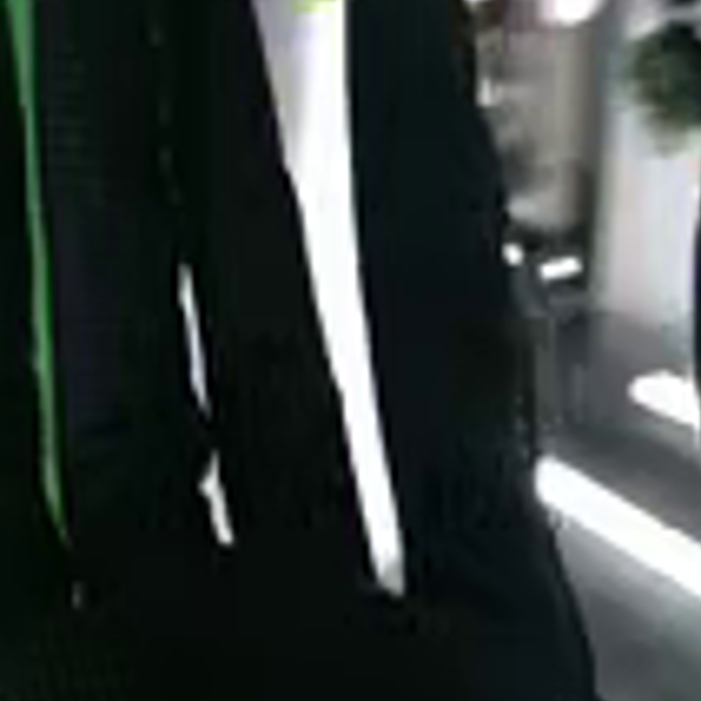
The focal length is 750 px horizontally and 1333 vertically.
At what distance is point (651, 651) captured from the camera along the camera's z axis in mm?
4433

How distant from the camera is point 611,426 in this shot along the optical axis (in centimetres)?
549.7

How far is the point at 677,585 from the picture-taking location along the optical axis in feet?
15.19

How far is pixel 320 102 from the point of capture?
2950 millimetres

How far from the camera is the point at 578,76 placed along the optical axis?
5230mm
